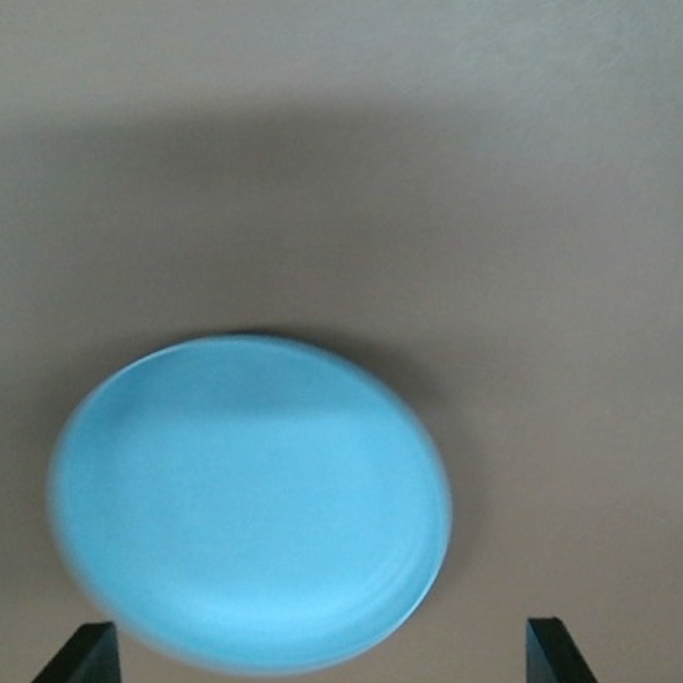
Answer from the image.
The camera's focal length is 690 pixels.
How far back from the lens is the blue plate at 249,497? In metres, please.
0.377m
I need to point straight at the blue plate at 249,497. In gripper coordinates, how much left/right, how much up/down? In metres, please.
left: 0.053m, down: 0.031m
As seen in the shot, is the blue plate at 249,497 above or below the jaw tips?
above
